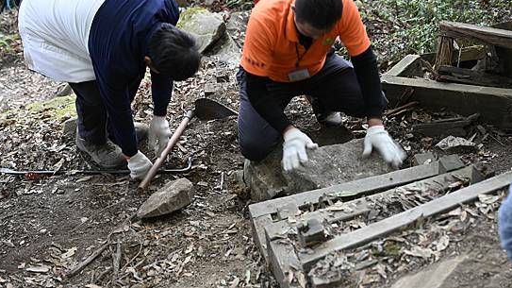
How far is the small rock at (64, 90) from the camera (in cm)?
547.7
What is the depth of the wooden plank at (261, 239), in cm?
249.0
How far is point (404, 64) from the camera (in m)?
3.760
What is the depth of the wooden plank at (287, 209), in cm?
248.5
